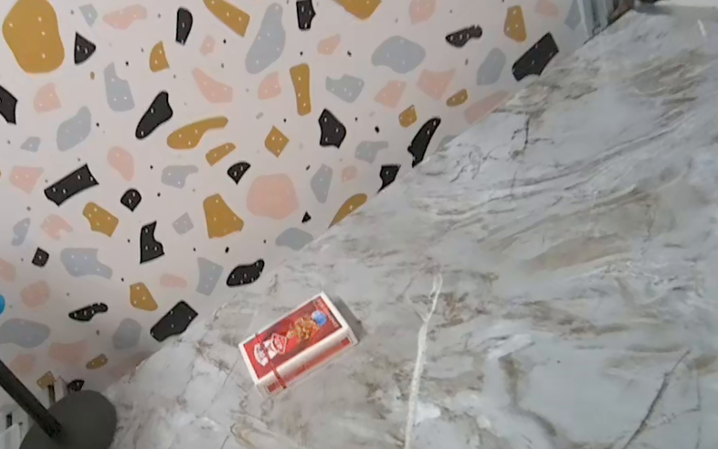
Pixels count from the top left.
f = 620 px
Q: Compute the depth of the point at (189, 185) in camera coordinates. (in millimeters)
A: 650 millimeters
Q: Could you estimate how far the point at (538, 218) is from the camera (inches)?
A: 22.3 inches
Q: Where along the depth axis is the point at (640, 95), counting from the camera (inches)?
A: 25.4 inches
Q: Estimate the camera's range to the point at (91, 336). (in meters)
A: 0.641 meters
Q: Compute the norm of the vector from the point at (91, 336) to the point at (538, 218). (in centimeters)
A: 45.7 centimeters
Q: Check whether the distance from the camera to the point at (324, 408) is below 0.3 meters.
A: No
